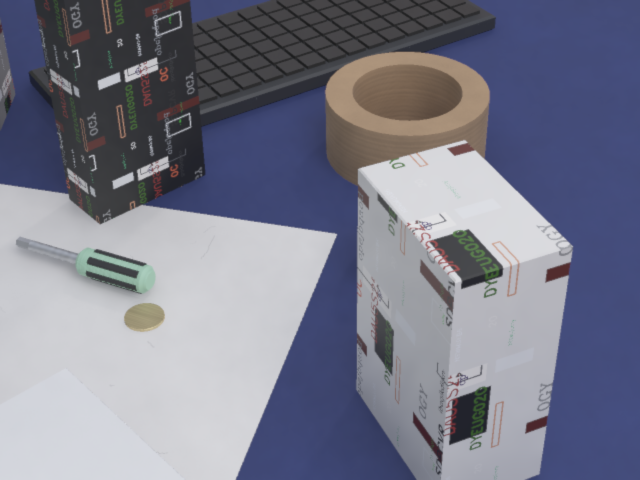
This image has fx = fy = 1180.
The spot at column 576, row 271: less than 0.45 m from camera?
[A] No
[B] Yes
[A] No
Find the depth of the box @ column 457, row 314.
[A] 0.506 m
[B] 0.112 m
[C] 0.185 m
[D] 0.306 m
[A] 0.506 m
How far is the coin @ column 144, row 317 from me, looking through this camera?
[A] 1.180 m
[B] 1.990 m
[C] 0.700 m
[C] 0.700 m
Quick one: depth of the screwdriver @ column 100, row 265?
[A] 0.511 m
[B] 0.716 m
[B] 0.716 m
Estimate the distance that separates the coin @ column 144, row 317 and the screwdriver @ column 100, row 265.
[A] 0.045 m
[B] 0.095 m
[A] 0.045 m
what's the real distance the spot at column 614, row 218 to the spot at column 385, row 78
[A] 0.280 m
[B] 0.193 m
[B] 0.193 m
I need the actual distance from the box @ column 457, row 314 to the spot at column 423, row 419, not the on-screen one.
[A] 0.231 m
[B] 0.084 m
[C] 0.051 m
[D] 0.139 m
[B] 0.084 m
